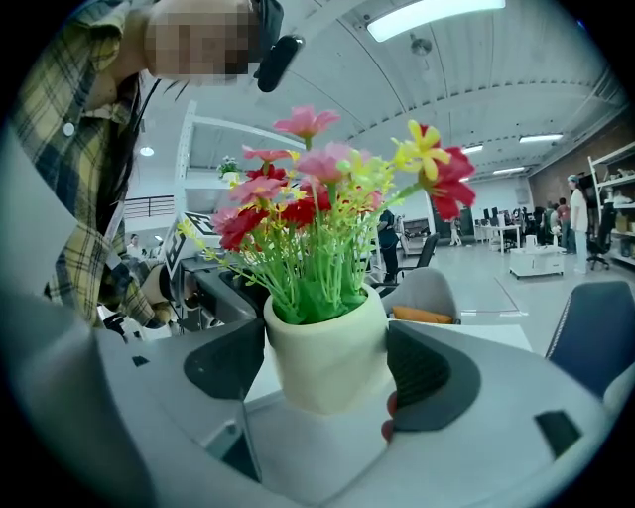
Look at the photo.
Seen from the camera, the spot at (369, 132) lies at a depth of 275.9 centimeters.
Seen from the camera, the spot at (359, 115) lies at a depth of 216.4 centimeters.
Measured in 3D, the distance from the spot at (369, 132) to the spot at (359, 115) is 72.1 centimeters.
